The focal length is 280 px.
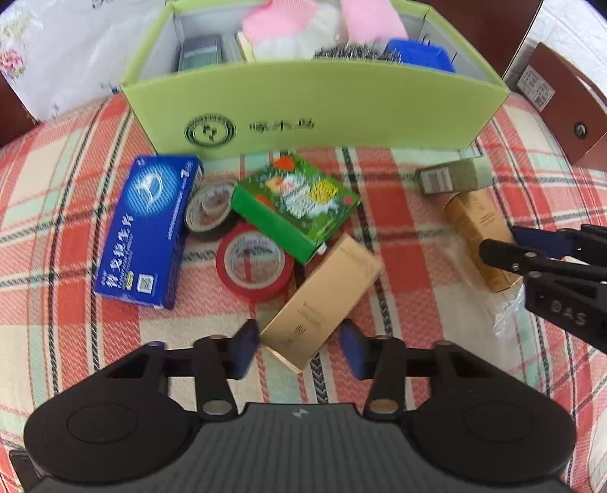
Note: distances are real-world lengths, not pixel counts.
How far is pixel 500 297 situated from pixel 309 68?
21.6 cm

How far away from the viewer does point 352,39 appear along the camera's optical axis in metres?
0.182

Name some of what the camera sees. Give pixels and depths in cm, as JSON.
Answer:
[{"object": "blue box", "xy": [148, 228], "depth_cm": 16.6}, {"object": "green picture box", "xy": [296, 205], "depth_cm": 16.2}, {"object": "slanted carton", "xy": [326, 288], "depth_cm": 15.5}]

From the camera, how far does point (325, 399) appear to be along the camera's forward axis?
15.6 centimetres

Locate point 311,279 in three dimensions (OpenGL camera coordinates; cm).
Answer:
(0.7, -1.3, -15.6)

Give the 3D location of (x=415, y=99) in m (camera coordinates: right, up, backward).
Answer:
(0.082, 0.111, -0.164)

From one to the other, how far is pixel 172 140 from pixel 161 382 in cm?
16.6

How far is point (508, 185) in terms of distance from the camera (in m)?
0.227

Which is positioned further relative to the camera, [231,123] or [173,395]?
[231,123]

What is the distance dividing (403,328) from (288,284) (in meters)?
0.082

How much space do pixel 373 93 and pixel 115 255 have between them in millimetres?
201

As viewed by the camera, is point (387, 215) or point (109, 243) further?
point (387, 215)

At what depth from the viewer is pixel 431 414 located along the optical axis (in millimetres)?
53

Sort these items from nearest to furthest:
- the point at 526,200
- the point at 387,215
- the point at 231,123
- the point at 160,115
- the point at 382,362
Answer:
the point at 382,362
the point at 160,115
the point at 231,123
the point at 387,215
the point at 526,200

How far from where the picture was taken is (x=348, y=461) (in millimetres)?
43

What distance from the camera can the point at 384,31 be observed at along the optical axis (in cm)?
18.3

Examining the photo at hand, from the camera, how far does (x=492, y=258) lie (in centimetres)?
15.7

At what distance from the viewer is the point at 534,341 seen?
176 mm
